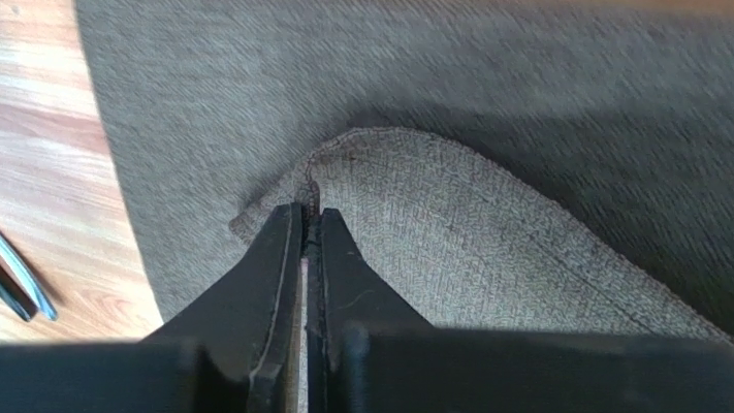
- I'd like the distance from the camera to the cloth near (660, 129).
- Around 0.130m.
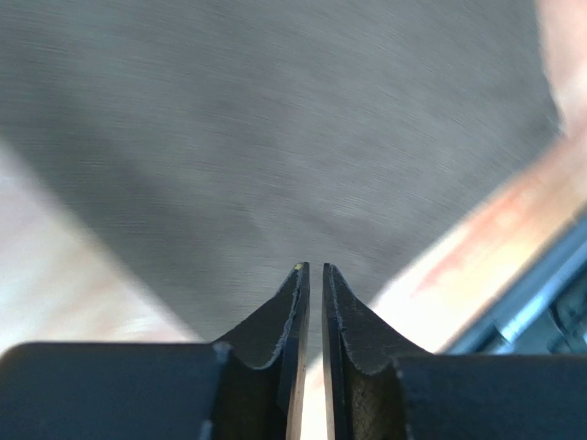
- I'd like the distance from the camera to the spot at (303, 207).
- Around 0.193m.
